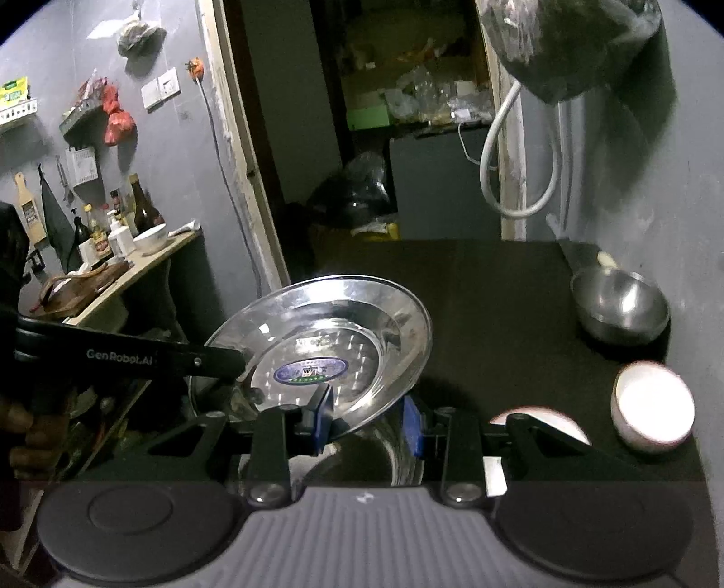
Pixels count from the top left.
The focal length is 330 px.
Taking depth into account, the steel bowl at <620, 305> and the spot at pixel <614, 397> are 15.5cm apart.
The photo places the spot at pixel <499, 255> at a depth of 50.1cm.
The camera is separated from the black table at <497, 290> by 42.4cm.
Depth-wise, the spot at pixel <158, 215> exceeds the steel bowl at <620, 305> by 68.4cm.
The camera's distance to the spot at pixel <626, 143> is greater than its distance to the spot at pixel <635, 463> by 11.9cm.
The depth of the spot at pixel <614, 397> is 20.7cm.
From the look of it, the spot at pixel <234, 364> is 18.6cm from the camera.
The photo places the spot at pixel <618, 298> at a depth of 31.0cm.
